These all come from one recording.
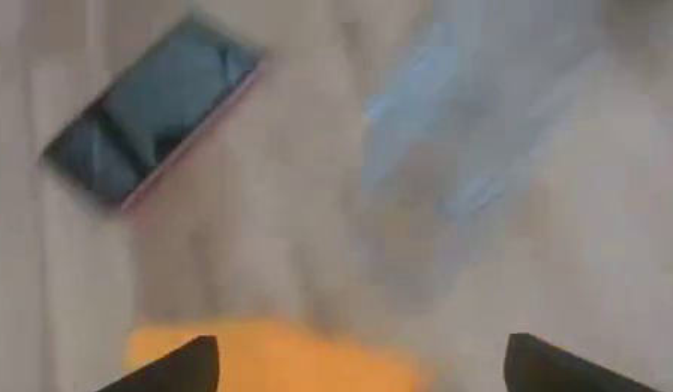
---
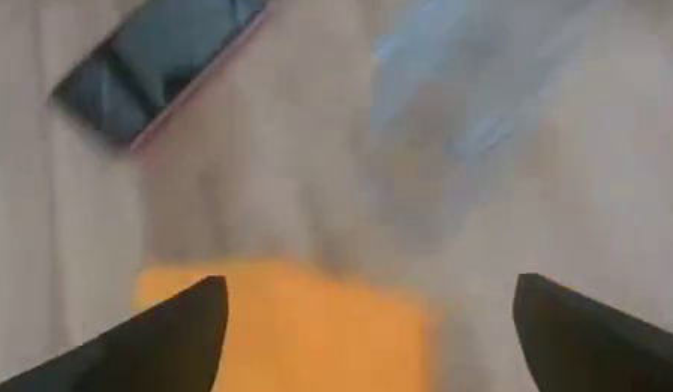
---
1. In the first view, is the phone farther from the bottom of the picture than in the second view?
No
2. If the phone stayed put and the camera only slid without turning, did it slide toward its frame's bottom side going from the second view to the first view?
No
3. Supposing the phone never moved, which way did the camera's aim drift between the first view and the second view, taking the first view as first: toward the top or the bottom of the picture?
The bottom
